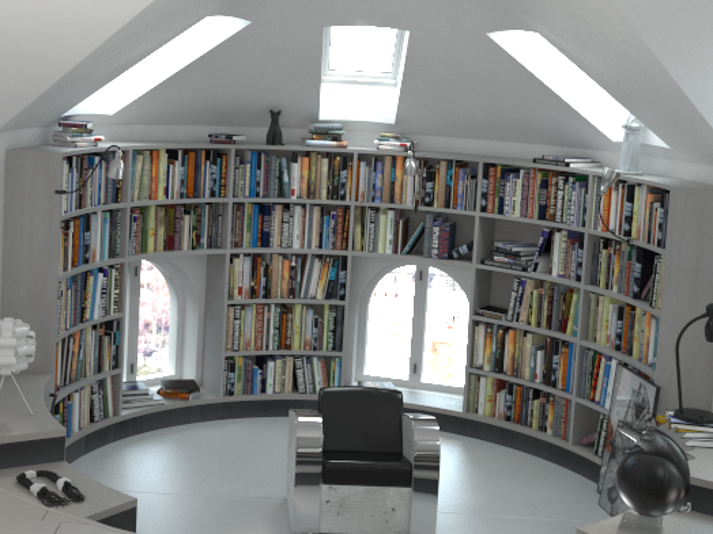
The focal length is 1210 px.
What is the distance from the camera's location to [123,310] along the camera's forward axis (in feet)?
27.0

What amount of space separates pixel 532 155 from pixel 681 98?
2.83 m

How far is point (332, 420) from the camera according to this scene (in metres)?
7.33

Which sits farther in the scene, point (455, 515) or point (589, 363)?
point (589, 363)

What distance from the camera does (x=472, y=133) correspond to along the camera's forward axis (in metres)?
9.05

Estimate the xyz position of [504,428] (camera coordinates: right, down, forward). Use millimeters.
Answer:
(1051, 1154, 8887)

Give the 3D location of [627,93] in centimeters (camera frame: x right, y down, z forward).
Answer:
(158, -102, 711)

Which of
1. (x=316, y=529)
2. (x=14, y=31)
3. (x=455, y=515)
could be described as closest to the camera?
(x=14, y=31)

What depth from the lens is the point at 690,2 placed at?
497cm

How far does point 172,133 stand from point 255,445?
232cm

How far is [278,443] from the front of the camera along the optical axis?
8.57 metres

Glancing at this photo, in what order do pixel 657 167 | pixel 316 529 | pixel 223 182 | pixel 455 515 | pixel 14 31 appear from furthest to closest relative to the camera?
1. pixel 223 182
2. pixel 657 167
3. pixel 455 515
4. pixel 316 529
5. pixel 14 31

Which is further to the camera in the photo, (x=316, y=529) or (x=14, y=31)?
(x=316, y=529)

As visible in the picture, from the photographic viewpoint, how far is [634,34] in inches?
210

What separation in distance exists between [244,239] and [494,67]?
7.44 ft

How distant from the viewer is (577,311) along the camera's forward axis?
27.6 feet

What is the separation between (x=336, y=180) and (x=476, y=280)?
1.26 meters

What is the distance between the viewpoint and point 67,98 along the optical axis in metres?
7.21

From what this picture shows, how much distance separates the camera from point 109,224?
8.08 meters

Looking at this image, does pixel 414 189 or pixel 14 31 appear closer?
pixel 14 31

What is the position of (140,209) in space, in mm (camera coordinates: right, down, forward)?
(-1512, -398, 8371)

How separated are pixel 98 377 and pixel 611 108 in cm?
390

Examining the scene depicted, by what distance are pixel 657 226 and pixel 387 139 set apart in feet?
7.35
